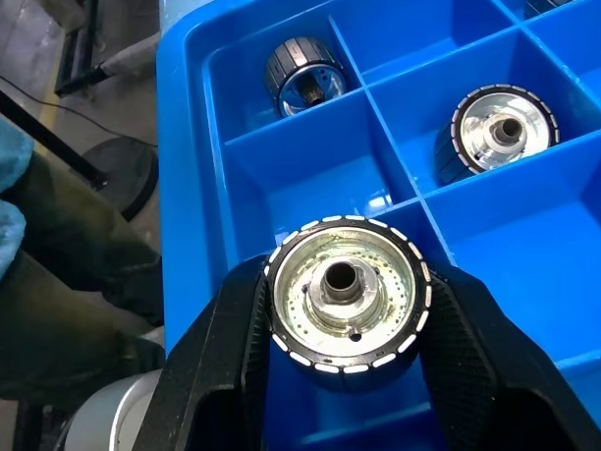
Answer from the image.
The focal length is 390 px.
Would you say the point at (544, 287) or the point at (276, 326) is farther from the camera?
the point at (544, 287)
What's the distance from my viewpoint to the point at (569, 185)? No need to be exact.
127 mm
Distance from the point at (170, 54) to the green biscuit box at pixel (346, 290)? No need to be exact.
I can't find the green biscuit box in this picture.
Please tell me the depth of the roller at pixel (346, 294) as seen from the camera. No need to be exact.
81 mm
